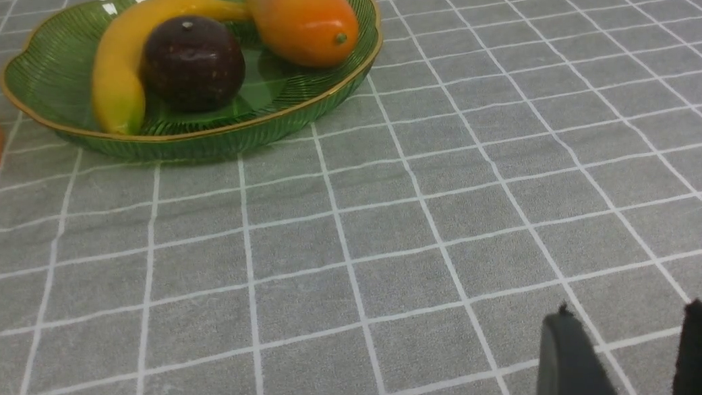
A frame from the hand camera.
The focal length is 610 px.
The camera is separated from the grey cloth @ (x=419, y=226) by 32 centimeters.
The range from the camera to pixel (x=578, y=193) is 33 centimeters.
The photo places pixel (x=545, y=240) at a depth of 30 centimeters.
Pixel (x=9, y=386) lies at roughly 27 centimeters from the camera.
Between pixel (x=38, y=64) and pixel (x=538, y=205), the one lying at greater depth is pixel (x=38, y=64).
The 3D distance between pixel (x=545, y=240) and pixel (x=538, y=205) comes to 3 centimeters.
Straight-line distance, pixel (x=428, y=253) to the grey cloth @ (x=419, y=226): 2 centimeters.
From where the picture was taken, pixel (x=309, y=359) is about 26 centimeters away.
